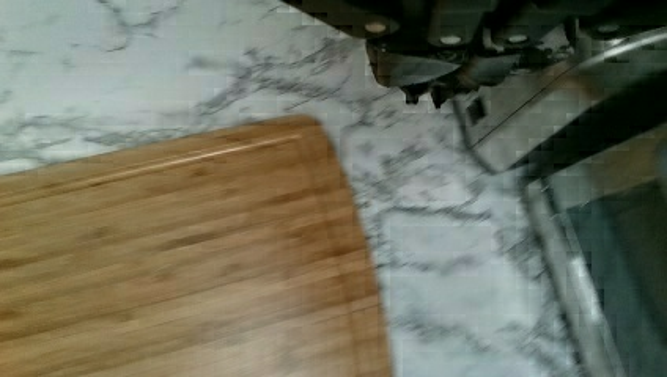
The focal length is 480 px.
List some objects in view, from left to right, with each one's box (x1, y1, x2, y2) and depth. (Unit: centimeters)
wooden cutting board: [0, 116, 390, 377]; 37.8 cm
stainless steel sink: [530, 124, 667, 377]; 38.2 cm

